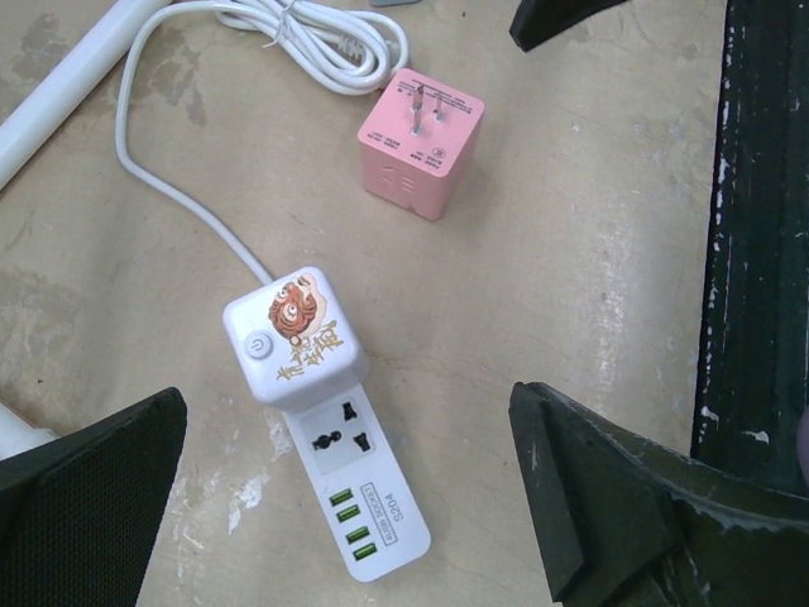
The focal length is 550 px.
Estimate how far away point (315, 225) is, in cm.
37.5
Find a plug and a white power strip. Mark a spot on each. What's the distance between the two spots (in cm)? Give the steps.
Plug: pixel (419, 129), depth ≈ 32.2 cm
White power strip: pixel (300, 354), depth ≈ 25.9 cm
Gap in the image plane ≈ 14.2 cm
Depth gap = 32.2 - 25.9 = 6.3 cm
Straight-line distance = sqrt(gap in the image plane^2 + depth gap^2) = sqrt(14.2^2 + 6.3^2) = 15.5 cm
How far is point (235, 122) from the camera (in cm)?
39.8
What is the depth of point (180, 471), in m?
0.337
